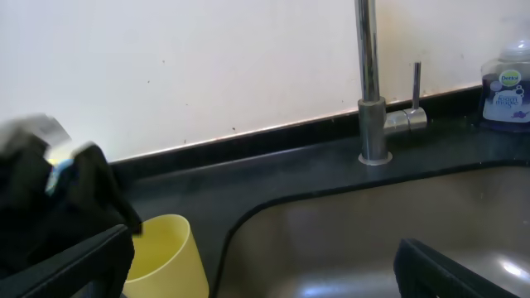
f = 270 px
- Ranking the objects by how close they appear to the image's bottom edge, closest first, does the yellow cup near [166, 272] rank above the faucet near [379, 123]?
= yes
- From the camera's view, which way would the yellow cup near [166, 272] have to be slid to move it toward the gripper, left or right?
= right
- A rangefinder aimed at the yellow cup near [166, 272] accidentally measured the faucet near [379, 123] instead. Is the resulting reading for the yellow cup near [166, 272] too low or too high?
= too high
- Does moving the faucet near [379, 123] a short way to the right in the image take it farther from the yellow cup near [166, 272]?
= yes
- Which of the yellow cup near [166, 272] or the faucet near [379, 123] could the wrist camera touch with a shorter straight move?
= the yellow cup
